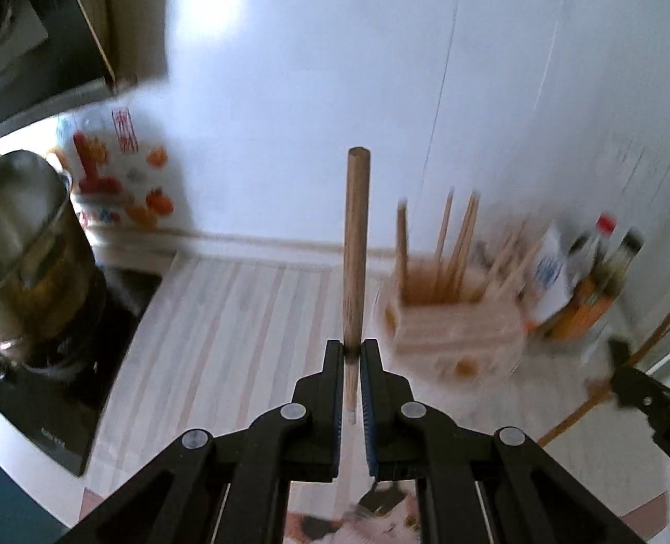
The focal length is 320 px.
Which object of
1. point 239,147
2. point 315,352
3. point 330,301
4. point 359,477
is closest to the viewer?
point 359,477

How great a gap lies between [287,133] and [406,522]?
514 mm

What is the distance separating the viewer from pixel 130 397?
1.223 feet

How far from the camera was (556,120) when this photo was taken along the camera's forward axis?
30.4 cm

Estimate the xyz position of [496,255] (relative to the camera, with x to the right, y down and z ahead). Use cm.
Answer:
(22.7, -2.2, 40.8)

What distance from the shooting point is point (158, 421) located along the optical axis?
14.06 inches

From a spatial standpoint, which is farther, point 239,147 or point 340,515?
point 239,147

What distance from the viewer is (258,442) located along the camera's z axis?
0.06 metres

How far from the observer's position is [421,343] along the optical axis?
0.802ft

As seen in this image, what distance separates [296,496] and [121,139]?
0.57 meters

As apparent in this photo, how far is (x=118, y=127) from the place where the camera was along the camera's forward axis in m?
0.38

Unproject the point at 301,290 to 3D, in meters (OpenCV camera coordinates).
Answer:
(-0.055, 0.031, 0.523)

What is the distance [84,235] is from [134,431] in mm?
310

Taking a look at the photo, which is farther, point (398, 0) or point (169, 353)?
point (169, 353)

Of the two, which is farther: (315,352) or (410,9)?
(315,352)

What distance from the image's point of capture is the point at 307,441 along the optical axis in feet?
0.23

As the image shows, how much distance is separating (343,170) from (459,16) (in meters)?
0.26

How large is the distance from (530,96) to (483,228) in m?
0.20

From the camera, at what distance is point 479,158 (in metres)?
0.37

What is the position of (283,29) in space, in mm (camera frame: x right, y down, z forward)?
(-62, -271, 278)

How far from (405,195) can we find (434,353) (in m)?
0.27

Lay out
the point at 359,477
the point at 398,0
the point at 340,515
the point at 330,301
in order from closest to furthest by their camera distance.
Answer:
1. the point at 398,0
2. the point at 340,515
3. the point at 359,477
4. the point at 330,301

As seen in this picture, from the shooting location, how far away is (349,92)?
0.33 m
